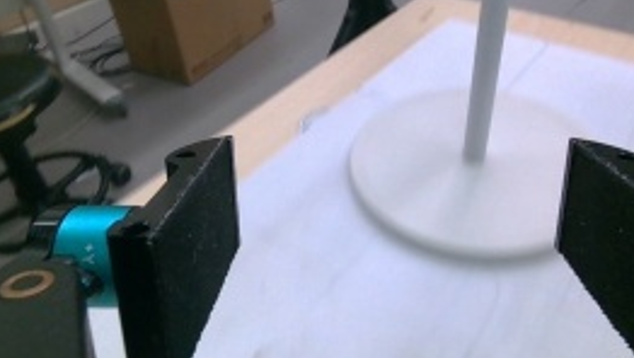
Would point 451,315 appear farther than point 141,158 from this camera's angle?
No

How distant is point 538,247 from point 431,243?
73mm

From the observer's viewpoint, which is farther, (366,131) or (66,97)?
(66,97)

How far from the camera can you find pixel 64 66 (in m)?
1.840

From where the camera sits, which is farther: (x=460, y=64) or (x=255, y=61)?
(x=255, y=61)

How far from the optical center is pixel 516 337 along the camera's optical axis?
322 mm

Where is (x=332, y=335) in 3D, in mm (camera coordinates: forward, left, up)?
(337, -11, -98)

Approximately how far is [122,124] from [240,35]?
1.887 ft

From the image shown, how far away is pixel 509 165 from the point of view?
1.386 feet

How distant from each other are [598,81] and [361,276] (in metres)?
0.348

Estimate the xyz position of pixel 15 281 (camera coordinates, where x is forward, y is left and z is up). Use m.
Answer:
(0.068, 0.037, -0.013)

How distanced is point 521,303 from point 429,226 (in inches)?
3.19

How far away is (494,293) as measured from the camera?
34.7 centimetres

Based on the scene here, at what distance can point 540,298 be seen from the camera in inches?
13.39

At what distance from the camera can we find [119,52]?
2.050 meters

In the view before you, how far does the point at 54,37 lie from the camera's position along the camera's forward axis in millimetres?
1799

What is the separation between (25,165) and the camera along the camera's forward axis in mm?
1173

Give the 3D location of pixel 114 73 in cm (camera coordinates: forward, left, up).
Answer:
(193.0, 73.0, 38.4)

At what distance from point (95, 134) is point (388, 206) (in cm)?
145.3

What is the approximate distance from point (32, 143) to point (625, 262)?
1804 millimetres

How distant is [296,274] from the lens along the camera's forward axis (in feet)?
1.231

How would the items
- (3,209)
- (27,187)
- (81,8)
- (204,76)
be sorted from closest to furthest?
(27,187) < (3,209) < (204,76) < (81,8)

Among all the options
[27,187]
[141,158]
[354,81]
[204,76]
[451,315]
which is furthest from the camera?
[204,76]
